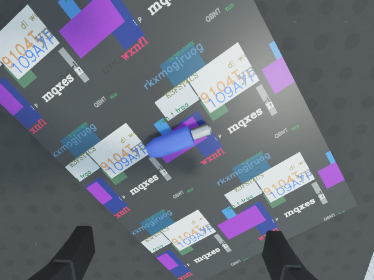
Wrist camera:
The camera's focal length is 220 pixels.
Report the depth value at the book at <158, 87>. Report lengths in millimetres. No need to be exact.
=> 143 mm
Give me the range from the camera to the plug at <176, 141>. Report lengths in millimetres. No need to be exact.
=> 142 mm
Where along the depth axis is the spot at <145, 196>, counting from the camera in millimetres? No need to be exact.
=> 173 mm
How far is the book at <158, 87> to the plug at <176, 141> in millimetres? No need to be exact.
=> 37 mm
